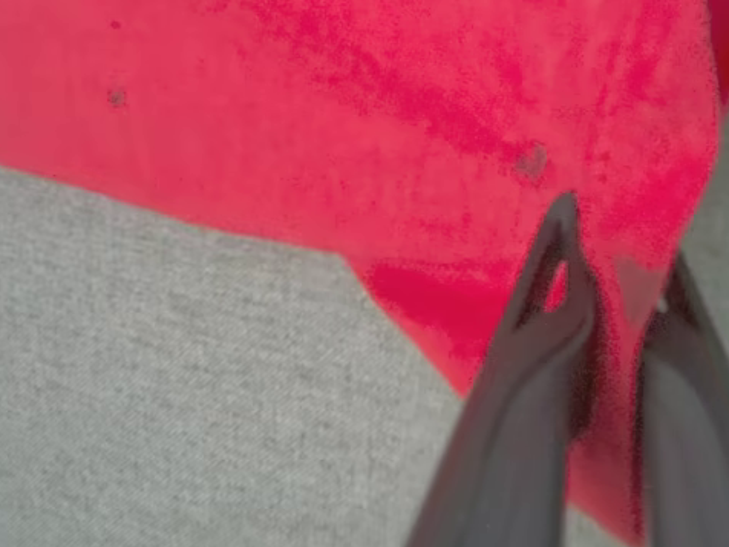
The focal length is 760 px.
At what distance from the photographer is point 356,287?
0.15 meters

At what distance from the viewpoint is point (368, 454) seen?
157mm

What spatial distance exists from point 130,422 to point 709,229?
0.13 m

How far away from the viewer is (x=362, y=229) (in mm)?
146

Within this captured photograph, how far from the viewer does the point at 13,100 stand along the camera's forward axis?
185 millimetres

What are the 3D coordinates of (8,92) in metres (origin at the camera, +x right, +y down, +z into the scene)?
(-0.075, -0.040, 0.185)

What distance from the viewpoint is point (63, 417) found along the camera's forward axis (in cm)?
19.6

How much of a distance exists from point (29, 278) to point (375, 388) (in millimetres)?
87

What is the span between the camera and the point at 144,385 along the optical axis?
0.18 meters

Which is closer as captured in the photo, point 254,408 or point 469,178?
point 469,178

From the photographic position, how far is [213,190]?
163 mm

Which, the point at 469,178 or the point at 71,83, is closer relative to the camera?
the point at 469,178

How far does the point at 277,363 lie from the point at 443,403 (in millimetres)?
36

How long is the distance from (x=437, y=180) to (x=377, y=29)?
30mm

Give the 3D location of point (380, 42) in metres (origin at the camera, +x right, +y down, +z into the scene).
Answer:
(0.002, -0.042, 0.138)

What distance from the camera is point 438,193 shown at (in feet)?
0.44

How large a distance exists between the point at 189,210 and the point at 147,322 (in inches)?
1.06

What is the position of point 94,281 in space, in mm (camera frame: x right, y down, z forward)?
(-55, 1, 183)

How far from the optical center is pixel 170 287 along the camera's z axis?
0.567 feet

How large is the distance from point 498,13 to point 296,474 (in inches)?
3.96
